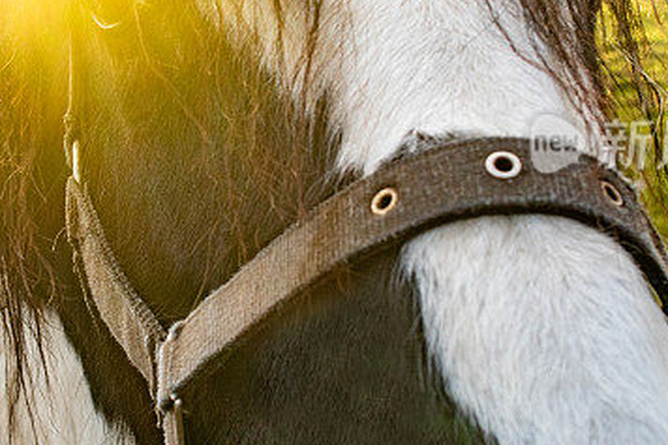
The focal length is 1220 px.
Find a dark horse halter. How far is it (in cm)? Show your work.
Pixel: (370, 233)
Opposite edges: (83, 284), (652, 228)
Apparent span = sqrt((652 - 83)^2 + (284 - 228)^2) = 572 px
Physical span ≈ 21.1 cm
Distance from the camera = focal length * physical span / apparent span = 1220 * 21.1 / 572 = 45.0 cm
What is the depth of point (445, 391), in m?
0.405
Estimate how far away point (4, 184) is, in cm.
63.4
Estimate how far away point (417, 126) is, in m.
0.439
